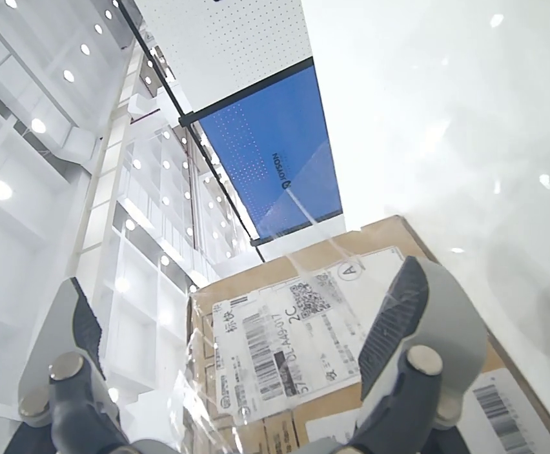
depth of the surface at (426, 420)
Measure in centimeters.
Approx. 6.7 centimeters
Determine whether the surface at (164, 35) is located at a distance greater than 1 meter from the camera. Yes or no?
Yes
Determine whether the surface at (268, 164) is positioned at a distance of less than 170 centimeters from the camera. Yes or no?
No
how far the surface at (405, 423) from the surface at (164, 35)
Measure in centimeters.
Approx. 227.9 centimeters
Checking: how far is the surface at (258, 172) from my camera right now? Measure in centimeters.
Approx. 262.8 centimeters
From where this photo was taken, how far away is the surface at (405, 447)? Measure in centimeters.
Approx. 6.3 centimeters
